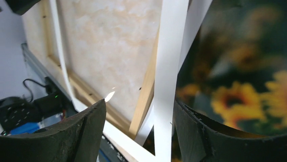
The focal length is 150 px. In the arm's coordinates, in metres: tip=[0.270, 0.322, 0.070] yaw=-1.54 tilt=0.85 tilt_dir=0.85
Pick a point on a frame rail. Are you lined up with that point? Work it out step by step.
Frame rail: at (147, 94)
Going straight down, the gripper lands at: (166, 87)
Gap right in the image ≈ -0.021 m
Gap up in the image ≈ -0.011 m
Image right, in the arm's axes = (cos(yaw), sin(yaw)) = (cos(-1.54), sin(-1.54)) = (0.031, -1.000)
Image up, in the arm's axes = (-sin(yaw), cos(yaw)) = (1.000, 0.031)
Move = gap right · image right + gap up · image up = -0.021 · (0.031, -1.000) + (-0.011) · (1.000, 0.031) = (-0.012, 0.021) m
Goal = tip + move = (0.270, 0.322) + (-0.012, 0.021) = (0.258, 0.343) m
Length of the move = √((-0.012)² + 0.021²) = 0.024 m
Lined up (within 0.02 m)? 0.024 ≥ 0.02, so no
